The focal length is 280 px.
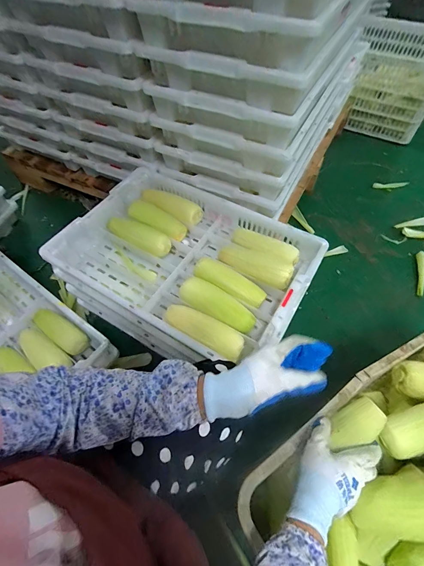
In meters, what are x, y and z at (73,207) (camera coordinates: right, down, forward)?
(-0.620, -0.337, 1.276)

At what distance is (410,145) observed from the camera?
1482 millimetres

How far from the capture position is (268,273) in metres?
0.652

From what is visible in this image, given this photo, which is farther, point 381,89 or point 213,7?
point 381,89

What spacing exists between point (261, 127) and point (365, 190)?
90.4cm

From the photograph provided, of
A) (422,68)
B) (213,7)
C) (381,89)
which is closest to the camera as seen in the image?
(213,7)

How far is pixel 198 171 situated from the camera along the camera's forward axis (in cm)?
85.7

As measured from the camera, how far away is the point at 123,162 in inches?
37.23

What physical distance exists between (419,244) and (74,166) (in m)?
1.350

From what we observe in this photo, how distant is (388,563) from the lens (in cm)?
41.5

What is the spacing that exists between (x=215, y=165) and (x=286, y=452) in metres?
0.711

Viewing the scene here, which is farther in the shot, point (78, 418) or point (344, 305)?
point (344, 305)

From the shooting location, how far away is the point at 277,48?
591mm

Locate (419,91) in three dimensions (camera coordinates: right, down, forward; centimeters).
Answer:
(94.4, -86.8, 129.4)

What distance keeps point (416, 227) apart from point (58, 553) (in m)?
1.370

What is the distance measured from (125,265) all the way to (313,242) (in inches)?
19.42

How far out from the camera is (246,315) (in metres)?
0.619

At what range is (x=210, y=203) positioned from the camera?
851 millimetres

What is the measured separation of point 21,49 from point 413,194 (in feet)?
4.897

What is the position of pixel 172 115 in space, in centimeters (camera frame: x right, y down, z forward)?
(-10.3, -43.4, 73.8)

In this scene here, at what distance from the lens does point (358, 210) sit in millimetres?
1224

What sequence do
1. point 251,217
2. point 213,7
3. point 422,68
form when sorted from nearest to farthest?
1. point 213,7
2. point 251,217
3. point 422,68

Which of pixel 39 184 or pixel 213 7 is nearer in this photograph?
pixel 213 7
